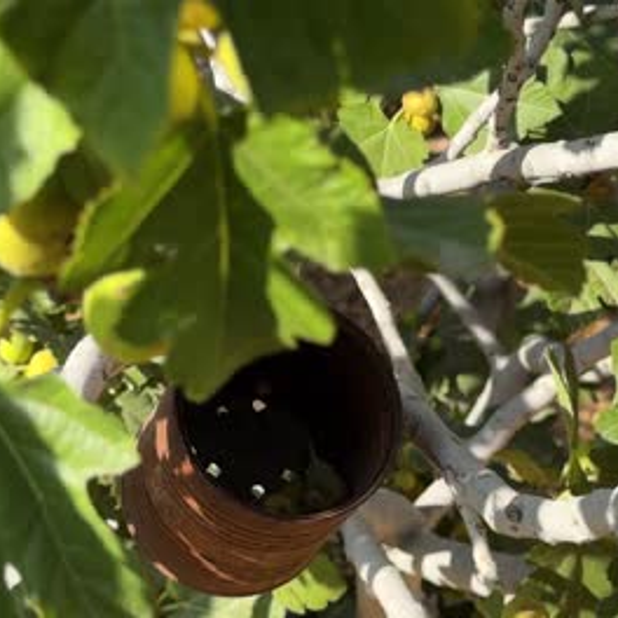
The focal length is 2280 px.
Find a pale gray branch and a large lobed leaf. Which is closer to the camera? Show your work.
Pale gray branch: at (490, 483), depth ~ 135.3 cm
Large lobed leaf: at (197, 268), depth ~ 96.3 cm
Comparison: 96.3 < 135.3
Closer: large lobed leaf
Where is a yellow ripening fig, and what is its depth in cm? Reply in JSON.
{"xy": [33, 232], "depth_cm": 101.0}
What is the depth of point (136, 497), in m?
1.367
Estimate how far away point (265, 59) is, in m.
0.960
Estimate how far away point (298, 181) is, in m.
0.939
